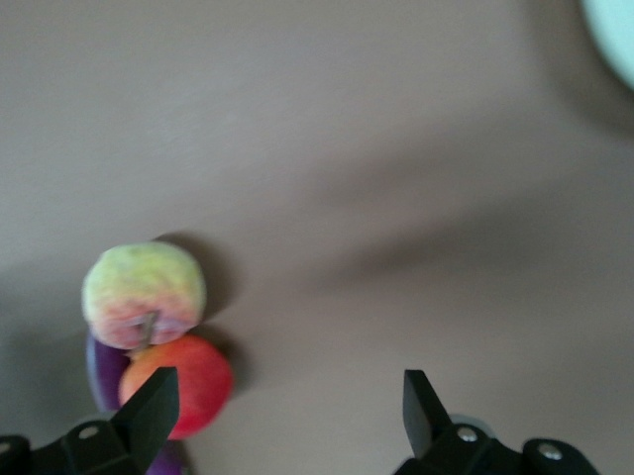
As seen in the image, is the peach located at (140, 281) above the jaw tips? yes
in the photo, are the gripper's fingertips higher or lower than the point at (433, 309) lower
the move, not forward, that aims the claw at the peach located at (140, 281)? left: 0.105 m, up: 0.022 m
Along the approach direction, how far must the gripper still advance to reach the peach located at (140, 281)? 0.089 m
